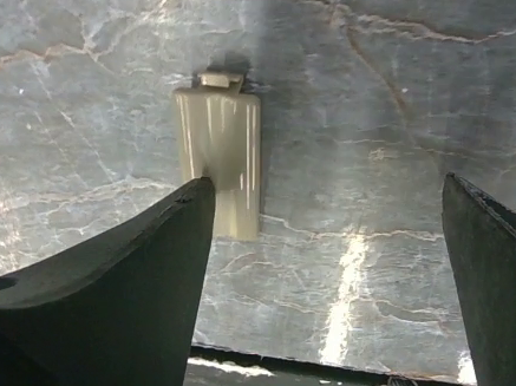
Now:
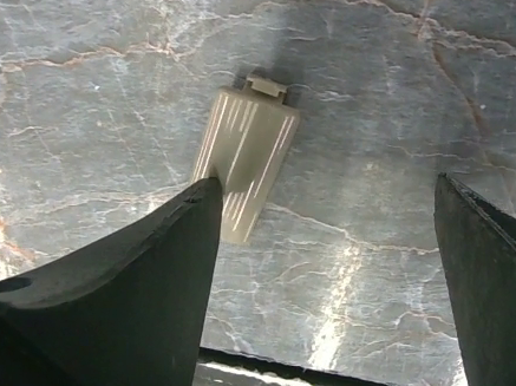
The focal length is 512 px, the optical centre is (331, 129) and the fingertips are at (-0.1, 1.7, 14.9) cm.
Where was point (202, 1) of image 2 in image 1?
[112, 0]
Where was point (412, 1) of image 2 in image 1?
out of view
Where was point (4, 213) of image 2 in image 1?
out of view
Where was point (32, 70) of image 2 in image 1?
out of view
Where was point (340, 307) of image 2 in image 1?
[288, 295]
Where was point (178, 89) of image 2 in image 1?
[101, 88]
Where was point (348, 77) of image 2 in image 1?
[267, 68]
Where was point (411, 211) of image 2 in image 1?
[345, 198]
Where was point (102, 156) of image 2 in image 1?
[36, 158]
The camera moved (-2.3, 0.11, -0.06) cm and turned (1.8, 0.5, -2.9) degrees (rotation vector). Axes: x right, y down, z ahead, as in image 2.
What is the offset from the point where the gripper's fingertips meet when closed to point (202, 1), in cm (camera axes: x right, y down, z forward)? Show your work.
In image 1: (112, 0)
Lens distortion: small
With the camera's turn undone = (112, 0) rotated by (-1.8, -0.5, 2.9) degrees = (115, 6)
Parallax in x = 115 - 202 = -87 px
Pixels from centre = 115 - 331 = -216 px
Depth = (focal length · move right - pixels from centre · move ahead) / parallax = (512 · (-2.3) - (-216) · (-0.06)) / (-87) = (-1177.6 - 12.96) / (-87) = -1190.56 / (-87) = 13.7 cm
Right of the camera = (x - centre x) · depth / focal length = (202 - 331) · 13.7 / 512 = -3.5 cm
Down from the camera = (y - centre y) · depth / focal length = (1 - 129) · 13.7 / 512 = -3.4 cm
From the fingertips = (right, down, depth) - fingertips = (-3.5, -3.4, 13.7) - (-0.1, 1.7, 14.9) = (-3.4, -5.1, -1.2) cm
Between the fingers? no
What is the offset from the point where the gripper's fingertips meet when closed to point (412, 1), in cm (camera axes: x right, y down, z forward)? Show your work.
In image 1: out of view, so can't triangulate
Depth ≈ 13.2 cm
Right of the camera = (x - centre x) · depth / focal length = (412 - 331) · 13.2 / 512 = 2.1 cm
Down from the camera = (y - centre y) · depth / focal length = (1 - 129) · 13.2 / 512 = -3.3 cm
From the fingertips = (right, down, depth) - fingertips = (2.1, -3.3, 13.2) - (-0.1, 1.7, 14.9) = (2.2, -5.0, -1.7) cm
Between the fingers? no
